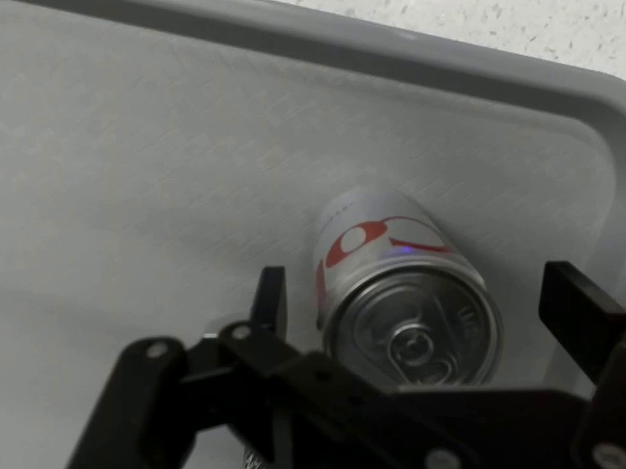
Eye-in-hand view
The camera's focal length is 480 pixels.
How far does the camera sit from point (x=110, y=53)? Measure in cm. No need to be exact. Just the number.
Answer:
21
Point (x=270, y=139) vs point (x=564, y=268): how much deeper into the scene is the first? Measure in cm. No need to be exact. Just the number.
Answer:
8
What's the camera depth reading for point (x=369, y=411)? Measure in cm. No need to be exact. Just the number.
Answer:
8
From where this photo was taken, how far away is point (x=559, y=209)? Measure in cm. No need to be exact. Just the number.
Answer:
24
